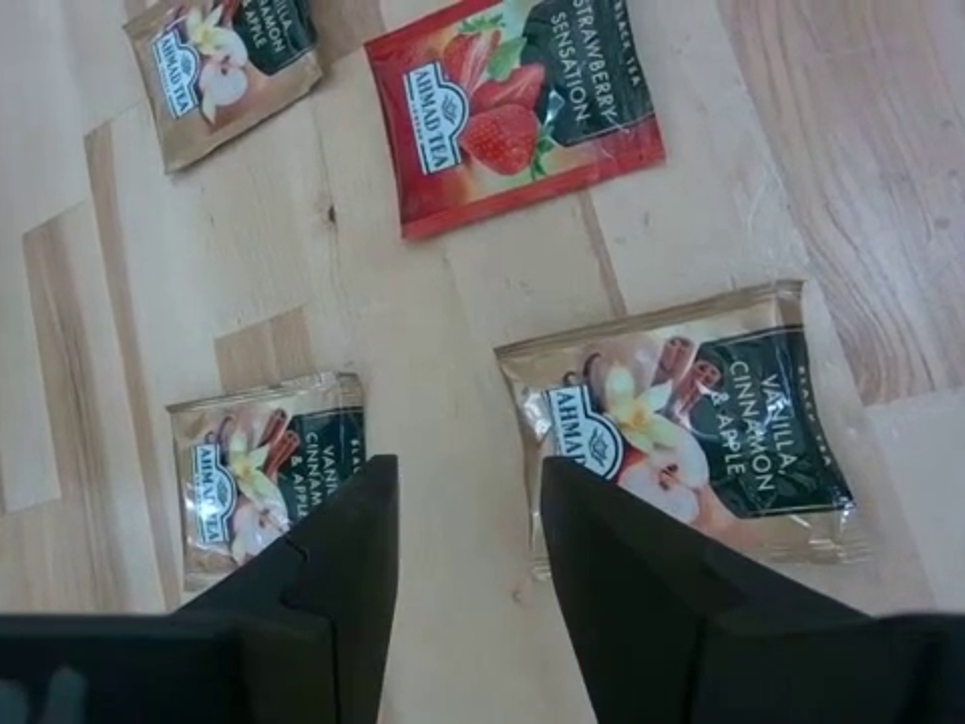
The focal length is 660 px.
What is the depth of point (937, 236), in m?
0.145
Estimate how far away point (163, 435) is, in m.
0.234
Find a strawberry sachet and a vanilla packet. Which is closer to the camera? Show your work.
Strawberry sachet: at (515, 99), depth: about 18.3 cm
Vanilla packet: at (226, 51), depth: about 22.7 cm
Compare the depths: 18.3 < 22.7
Closer: strawberry sachet
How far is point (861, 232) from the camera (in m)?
0.151
